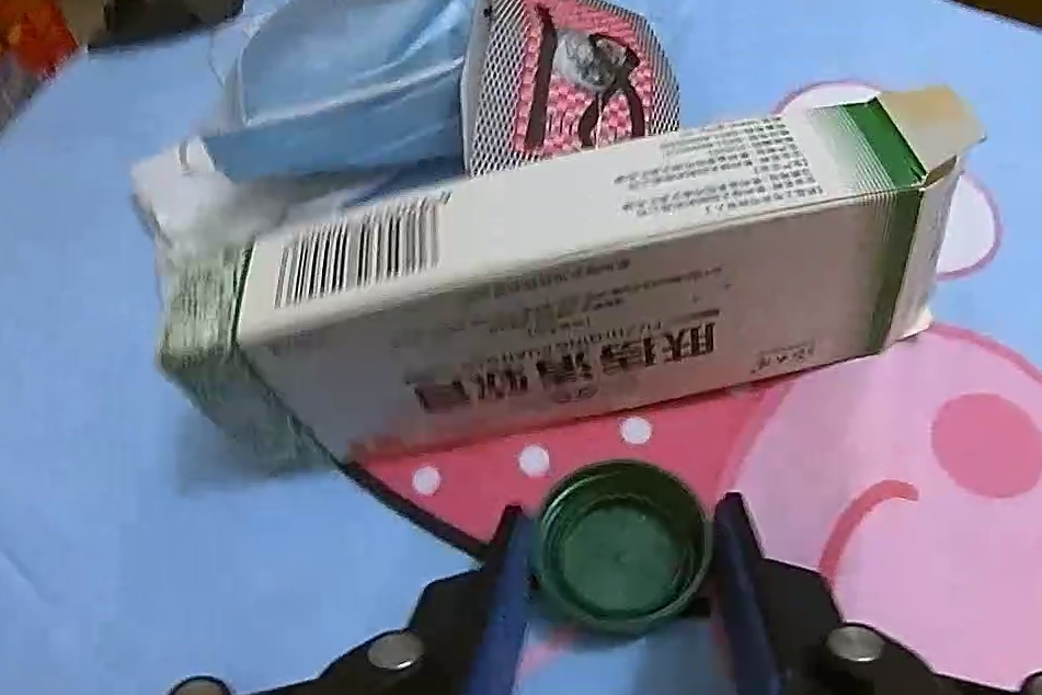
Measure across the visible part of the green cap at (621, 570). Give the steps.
Real size: about 3.2 cm
Edge pixels: (621, 459), (621, 637)
Size in pixels = 637 - 459 = 178 px
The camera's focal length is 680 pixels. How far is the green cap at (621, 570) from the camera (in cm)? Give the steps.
Depth = focal length * real size / size in pixels = 680 * 3.2 / 178 = 12.2 cm
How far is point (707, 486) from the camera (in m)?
0.13
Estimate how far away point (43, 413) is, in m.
0.15
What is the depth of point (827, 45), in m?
0.21
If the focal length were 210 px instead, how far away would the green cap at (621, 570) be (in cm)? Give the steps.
Depth = focal length * real size / size in pixels = 210 * 3.2 / 178 = 3.8 cm
